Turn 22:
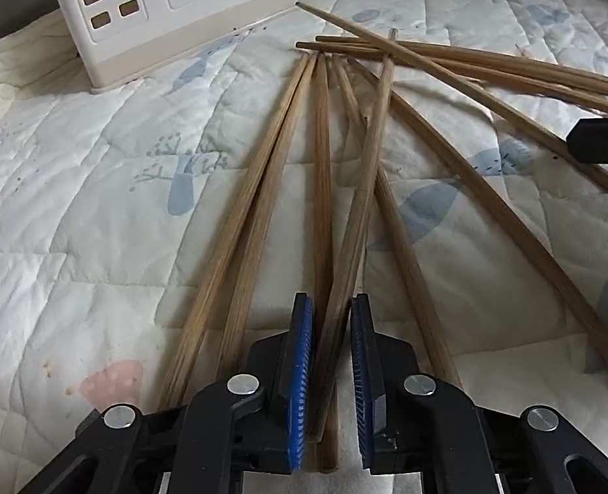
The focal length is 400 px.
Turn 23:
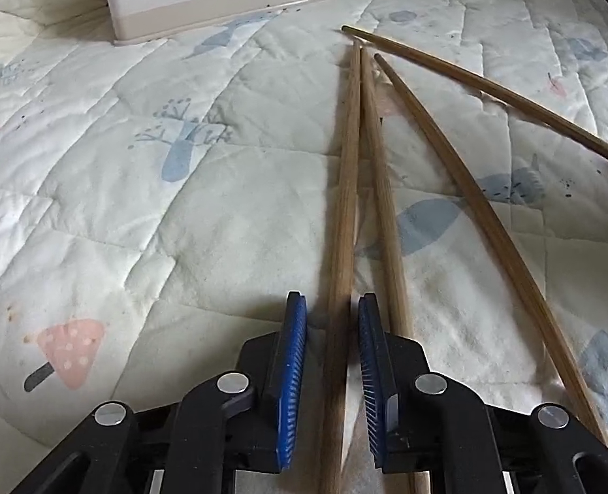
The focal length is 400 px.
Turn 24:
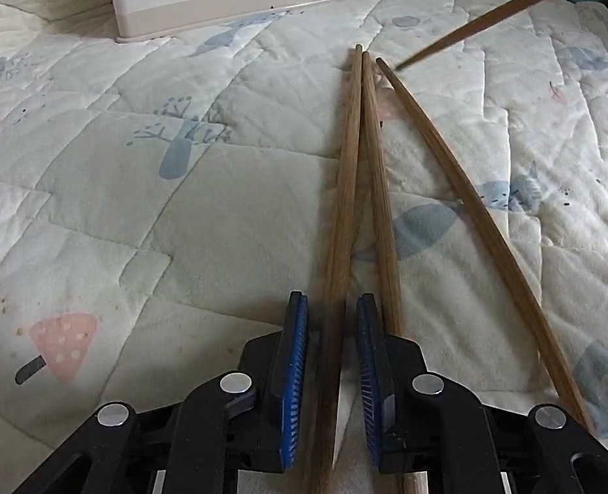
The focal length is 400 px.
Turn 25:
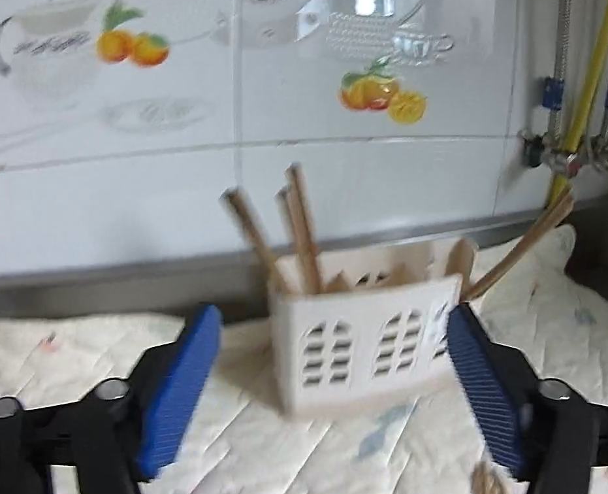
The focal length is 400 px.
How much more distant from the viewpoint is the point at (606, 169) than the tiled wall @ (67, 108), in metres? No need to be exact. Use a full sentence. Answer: The point at (606, 169) sits deeper in the scene than the tiled wall @ (67, 108), by 0.16 m.
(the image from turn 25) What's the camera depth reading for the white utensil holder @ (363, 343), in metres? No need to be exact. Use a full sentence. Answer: From where the picture was taken, the white utensil holder @ (363, 343) is about 0.32 m away.
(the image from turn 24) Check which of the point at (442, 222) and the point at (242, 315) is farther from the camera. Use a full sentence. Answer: For the point at (442, 222) versus the point at (242, 315), the deeper object is the point at (442, 222).
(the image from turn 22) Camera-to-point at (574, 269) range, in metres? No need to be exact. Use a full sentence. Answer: The range from the camera to the point at (574, 269) is 0.13 m.
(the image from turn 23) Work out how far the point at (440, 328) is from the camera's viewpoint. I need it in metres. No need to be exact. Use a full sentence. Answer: The point at (440, 328) appears at a camera distance of 0.12 m.
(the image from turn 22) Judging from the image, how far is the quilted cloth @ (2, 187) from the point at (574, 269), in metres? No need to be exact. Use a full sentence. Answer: As the crow flies, the quilted cloth @ (2, 187) to the point at (574, 269) is 0.31 m.
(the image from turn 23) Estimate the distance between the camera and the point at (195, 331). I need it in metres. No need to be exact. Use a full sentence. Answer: Relative to the camera, the point at (195, 331) sits at a depth of 0.13 m.
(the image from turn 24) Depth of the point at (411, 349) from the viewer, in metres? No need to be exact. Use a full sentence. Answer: The point at (411, 349) lies at roughly 0.09 m from the camera.
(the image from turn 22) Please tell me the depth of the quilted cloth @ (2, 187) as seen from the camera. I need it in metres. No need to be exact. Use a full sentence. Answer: The camera's distance to the quilted cloth @ (2, 187) comes out to 0.21 m.
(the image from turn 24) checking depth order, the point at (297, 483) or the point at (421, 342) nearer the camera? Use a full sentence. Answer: Out of the point at (297, 483) and the point at (421, 342), closest to the camera is the point at (297, 483).
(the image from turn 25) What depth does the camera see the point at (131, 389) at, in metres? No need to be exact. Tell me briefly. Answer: The point at (131, 389) sits 0.08 m from the camera.
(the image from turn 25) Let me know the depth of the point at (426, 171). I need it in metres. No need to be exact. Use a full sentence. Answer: The range from the camera to the point at (426, 171) is 0.43 m.
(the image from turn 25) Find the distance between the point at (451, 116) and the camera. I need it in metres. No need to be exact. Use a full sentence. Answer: The point at (451, 116) lies at roughly 0.41 m from the camera.
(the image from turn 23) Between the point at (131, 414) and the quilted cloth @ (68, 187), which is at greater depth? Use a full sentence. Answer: From the camera's viewpoint, the farther of the point at (131, 414) and the quilted cloth @ (68, 187) is the quilted cloth @ (68, 187).
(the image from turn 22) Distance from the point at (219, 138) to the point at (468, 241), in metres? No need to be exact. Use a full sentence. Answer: A string stretched from the point at (468, 241) to the point at (219, 138) would measure 0.13 m.
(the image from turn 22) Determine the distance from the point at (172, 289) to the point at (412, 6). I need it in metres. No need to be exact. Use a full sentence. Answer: The real-world distance between the point at (172, 289) and the point at (412, 6) is approximately 0.28 m.
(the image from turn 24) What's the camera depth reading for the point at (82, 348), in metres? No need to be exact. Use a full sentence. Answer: Seen from the camera, the point at (82, 348) lies at a depth of 0.12 m.
